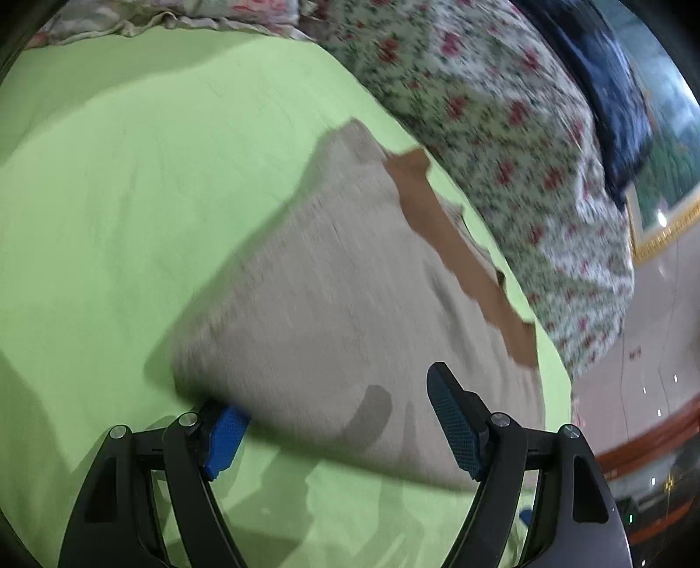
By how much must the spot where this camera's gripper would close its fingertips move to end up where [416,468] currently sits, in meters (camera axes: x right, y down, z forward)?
(0.047, 0.087, 0.024)

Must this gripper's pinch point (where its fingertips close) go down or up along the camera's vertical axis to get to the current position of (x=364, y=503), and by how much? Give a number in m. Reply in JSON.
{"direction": "down", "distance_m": 0.095}

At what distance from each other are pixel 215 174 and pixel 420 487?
10.23 inches

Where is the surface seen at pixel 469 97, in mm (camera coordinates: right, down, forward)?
(194, -314, 316)

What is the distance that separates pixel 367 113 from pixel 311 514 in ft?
1.370

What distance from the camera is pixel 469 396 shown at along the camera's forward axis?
0.284 ft

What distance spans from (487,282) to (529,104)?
0.329m

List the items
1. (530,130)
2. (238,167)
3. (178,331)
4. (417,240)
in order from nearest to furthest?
(178,331), (238,167), (417,240), (530,130)

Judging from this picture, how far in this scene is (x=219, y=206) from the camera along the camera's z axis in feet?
0.445

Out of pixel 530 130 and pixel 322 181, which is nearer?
pixel 322 181

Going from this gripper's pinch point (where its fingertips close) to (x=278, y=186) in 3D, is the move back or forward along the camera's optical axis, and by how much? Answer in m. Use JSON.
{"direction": "forward", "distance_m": 0.040}

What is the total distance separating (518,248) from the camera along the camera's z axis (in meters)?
0.493

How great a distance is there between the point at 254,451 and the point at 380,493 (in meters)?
0.091

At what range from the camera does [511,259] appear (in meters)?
0.516

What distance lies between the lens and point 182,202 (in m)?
0.120

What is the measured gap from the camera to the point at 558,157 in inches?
13.45

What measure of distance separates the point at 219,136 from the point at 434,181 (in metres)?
0.308

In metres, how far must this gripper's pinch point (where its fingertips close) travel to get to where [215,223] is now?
0.102

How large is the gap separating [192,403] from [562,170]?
612mm

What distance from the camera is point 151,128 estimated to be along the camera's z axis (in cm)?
11.4

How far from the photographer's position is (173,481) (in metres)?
0.044

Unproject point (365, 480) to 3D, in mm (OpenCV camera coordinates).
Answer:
(11, 115, 138)

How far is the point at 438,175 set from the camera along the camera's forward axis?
0.384 meters

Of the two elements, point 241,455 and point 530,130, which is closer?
point 241,455

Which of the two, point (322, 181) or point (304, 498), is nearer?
point (304, 498)

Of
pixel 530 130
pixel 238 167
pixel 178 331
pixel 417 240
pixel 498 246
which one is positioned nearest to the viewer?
pixel 178 331

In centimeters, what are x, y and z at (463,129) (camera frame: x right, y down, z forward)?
(19.7, -27.9, 37.0)
